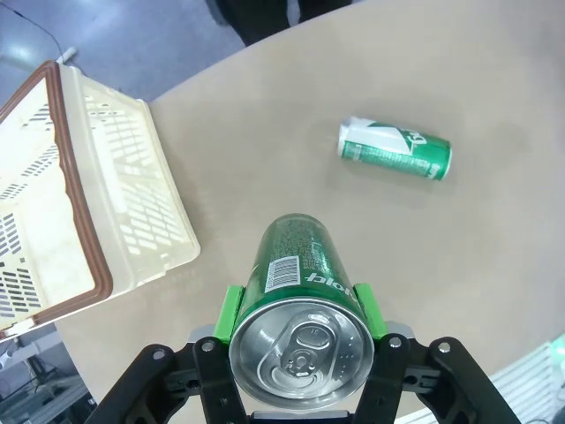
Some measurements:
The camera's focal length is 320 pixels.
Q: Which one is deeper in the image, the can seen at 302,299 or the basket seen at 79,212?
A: basket
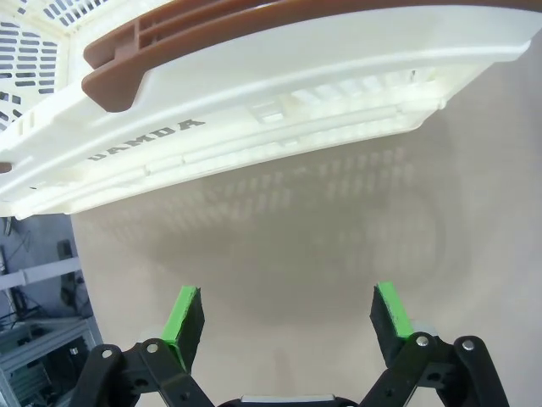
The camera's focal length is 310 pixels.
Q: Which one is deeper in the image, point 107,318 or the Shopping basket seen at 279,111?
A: point 107,318
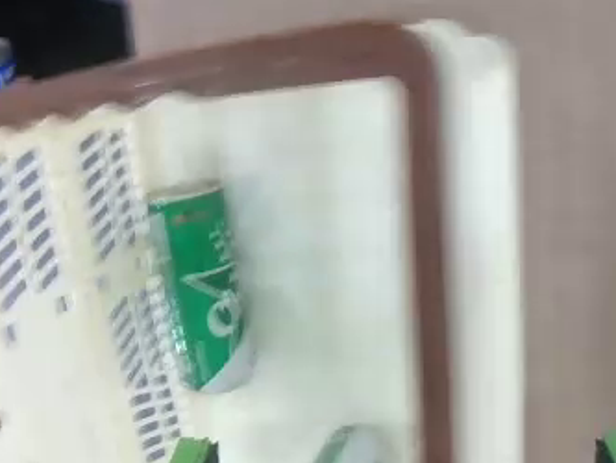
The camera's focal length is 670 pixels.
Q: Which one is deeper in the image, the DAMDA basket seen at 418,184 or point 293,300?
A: point 293,300
